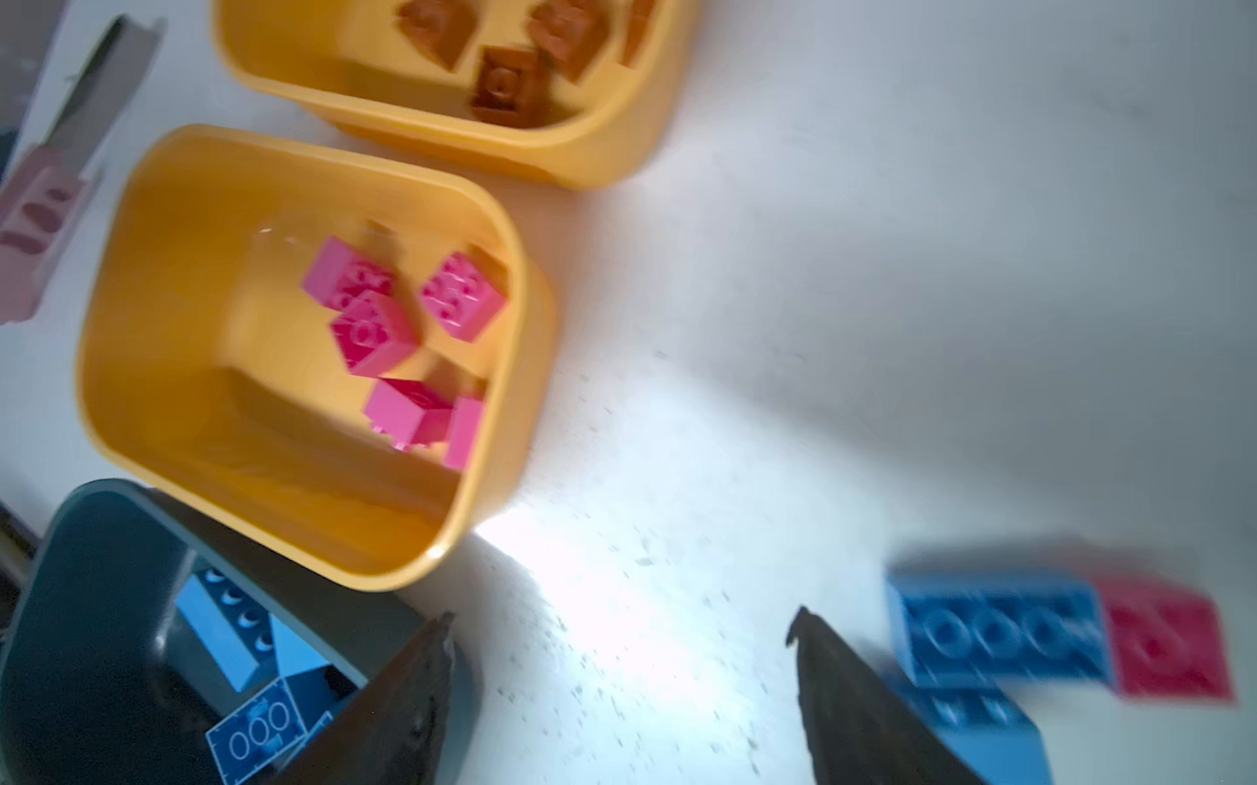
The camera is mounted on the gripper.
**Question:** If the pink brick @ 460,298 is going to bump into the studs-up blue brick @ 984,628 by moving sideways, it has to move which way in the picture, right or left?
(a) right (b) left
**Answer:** (a)

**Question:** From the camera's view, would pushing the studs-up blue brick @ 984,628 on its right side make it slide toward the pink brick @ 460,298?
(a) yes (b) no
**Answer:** (a)

